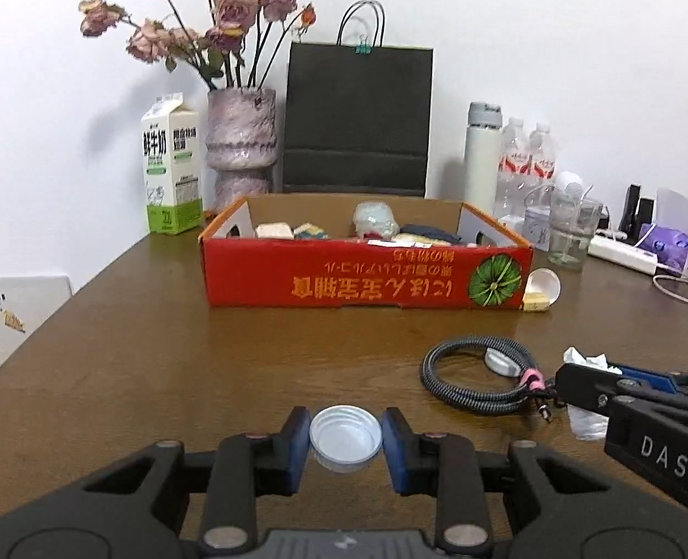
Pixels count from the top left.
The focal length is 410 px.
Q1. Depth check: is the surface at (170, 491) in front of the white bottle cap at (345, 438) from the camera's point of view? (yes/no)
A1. Yes

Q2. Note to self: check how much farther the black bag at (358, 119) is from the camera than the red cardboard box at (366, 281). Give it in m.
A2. 0.285 metres

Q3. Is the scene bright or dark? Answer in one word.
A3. Bright

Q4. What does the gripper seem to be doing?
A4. It seems to be holding a small round white cap between its jaws above the table.

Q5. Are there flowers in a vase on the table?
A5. Yes, pinkish flowers

